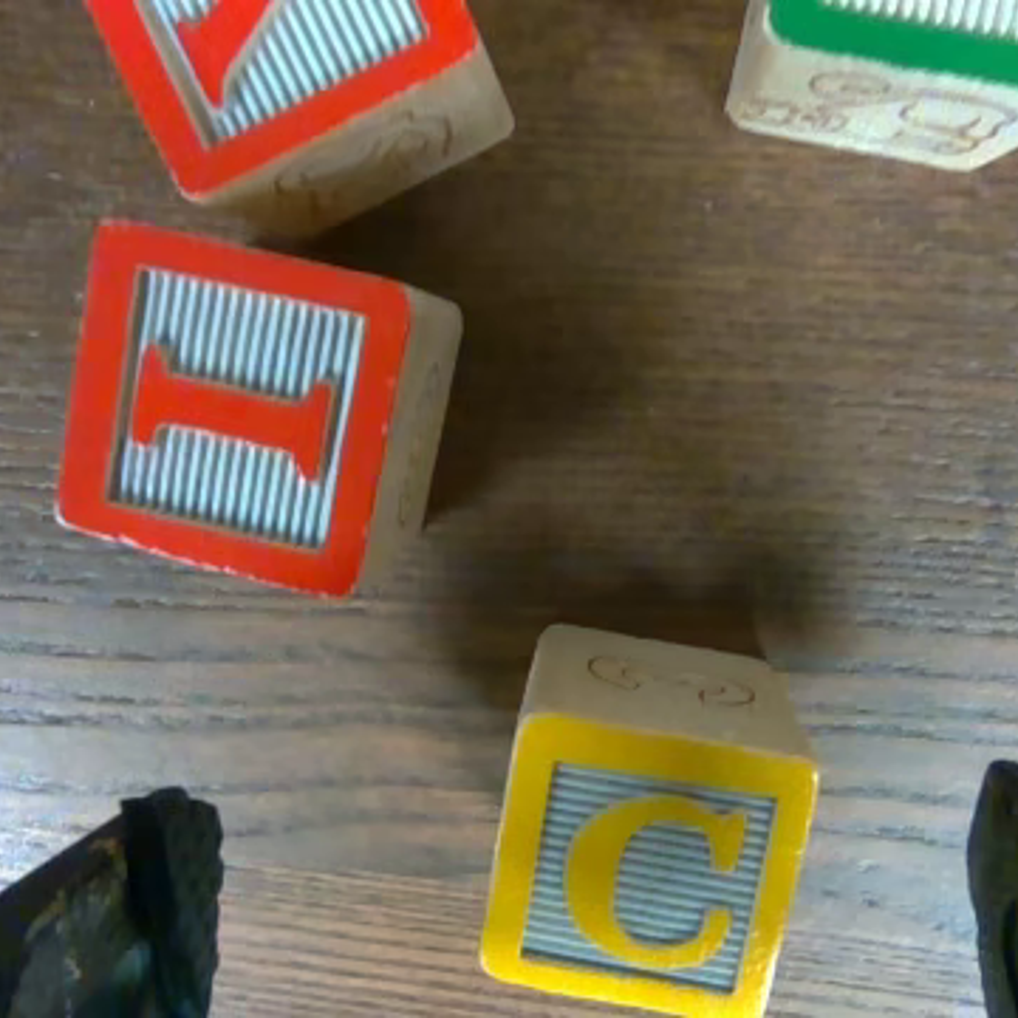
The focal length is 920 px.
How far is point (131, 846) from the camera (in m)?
0.080
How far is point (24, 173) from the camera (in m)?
0.116
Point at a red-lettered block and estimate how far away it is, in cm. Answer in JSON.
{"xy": [315, 100], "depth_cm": 8.3}
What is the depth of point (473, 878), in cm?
12.7
